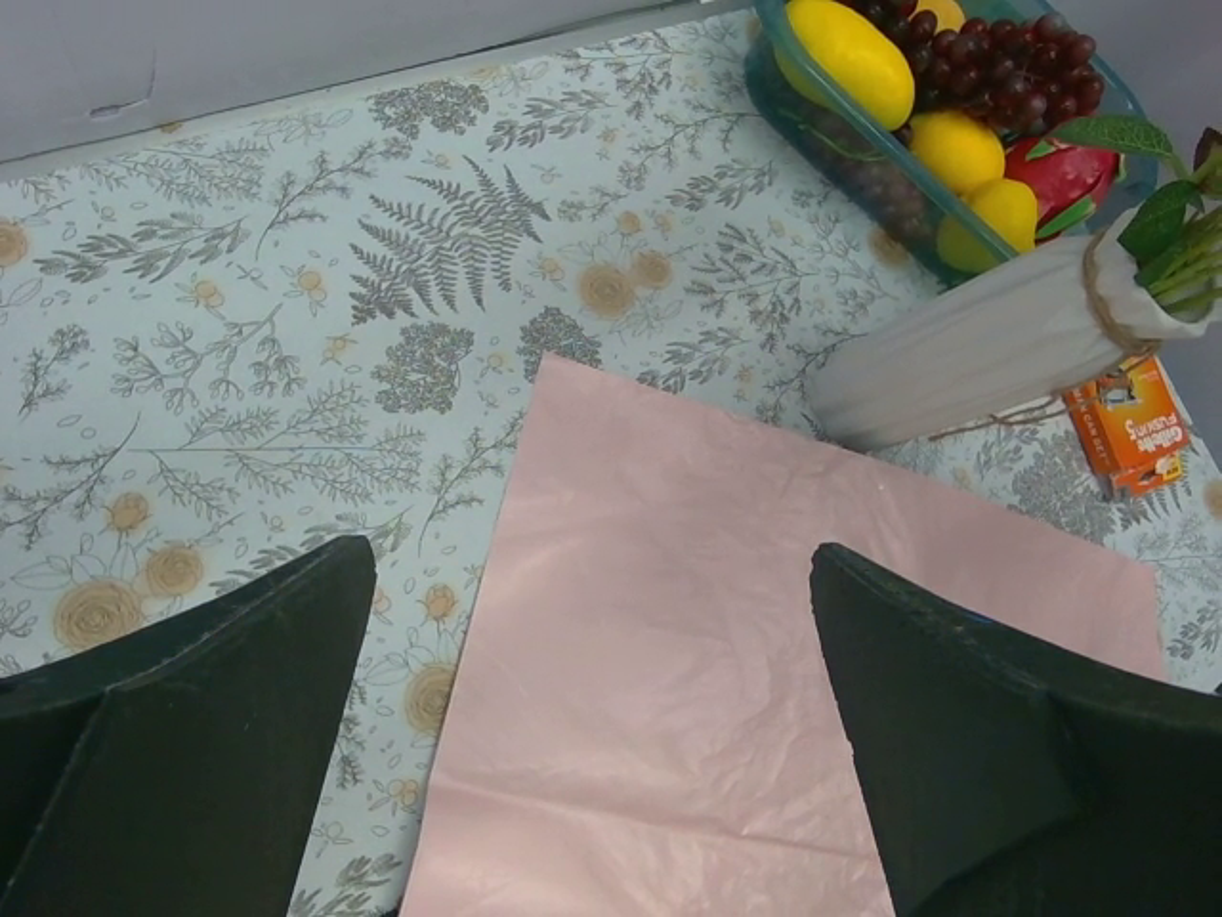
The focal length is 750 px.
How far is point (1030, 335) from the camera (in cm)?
39.0
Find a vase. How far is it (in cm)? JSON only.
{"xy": [1016, 335], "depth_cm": 39.6}
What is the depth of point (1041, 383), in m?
0.41
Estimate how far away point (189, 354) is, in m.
0.42
